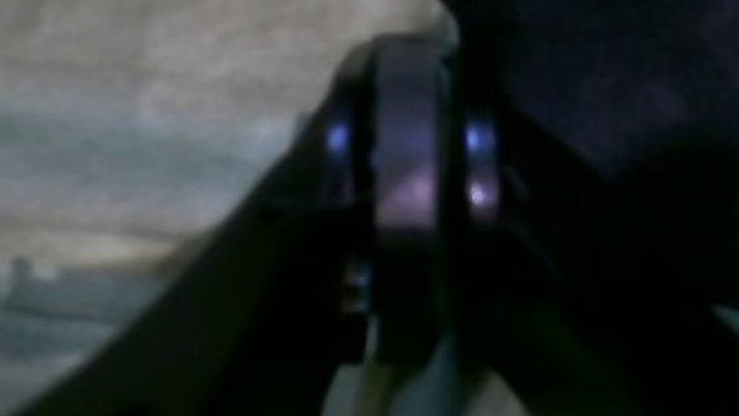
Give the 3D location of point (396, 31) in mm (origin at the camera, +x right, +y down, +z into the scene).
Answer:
(4, -28, 114)

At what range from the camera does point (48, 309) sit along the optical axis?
0.463ft

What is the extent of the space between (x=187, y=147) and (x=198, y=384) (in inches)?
2.87

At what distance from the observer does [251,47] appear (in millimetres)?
118

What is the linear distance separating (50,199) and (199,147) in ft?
0.10

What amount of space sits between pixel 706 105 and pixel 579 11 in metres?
0.03

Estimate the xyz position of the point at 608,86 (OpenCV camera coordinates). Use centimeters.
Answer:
(3.8, -1.9, 11.3)

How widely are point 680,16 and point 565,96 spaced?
21 mm

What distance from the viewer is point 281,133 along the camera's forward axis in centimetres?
12.5

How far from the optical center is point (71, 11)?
0.393 feet

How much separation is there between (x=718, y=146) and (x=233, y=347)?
0.09m

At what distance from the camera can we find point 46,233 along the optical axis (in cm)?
13.5

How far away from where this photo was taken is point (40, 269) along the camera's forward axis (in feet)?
0.45

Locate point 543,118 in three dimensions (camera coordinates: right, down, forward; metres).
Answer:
(0.029, -0.015, 0.118)

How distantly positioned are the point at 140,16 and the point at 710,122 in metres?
0.09

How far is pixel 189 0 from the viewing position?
0.12 metres

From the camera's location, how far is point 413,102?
92 mm

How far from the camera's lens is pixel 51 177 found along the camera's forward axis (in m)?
0.14
